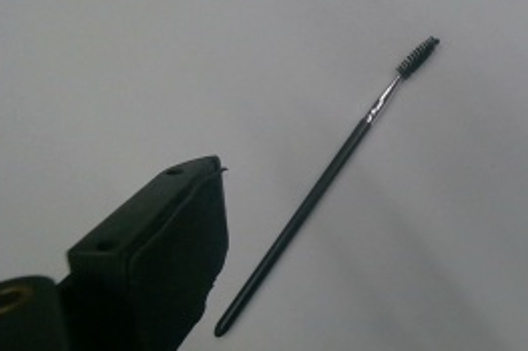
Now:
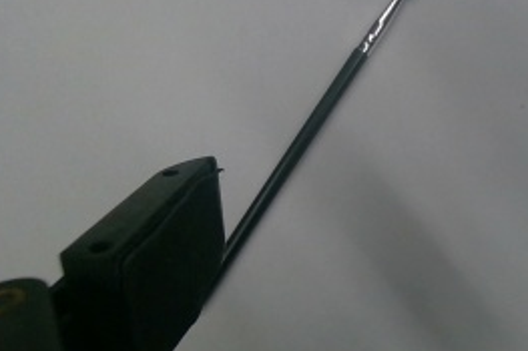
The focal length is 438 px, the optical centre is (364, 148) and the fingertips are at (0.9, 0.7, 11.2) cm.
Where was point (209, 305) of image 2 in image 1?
[217, 347]
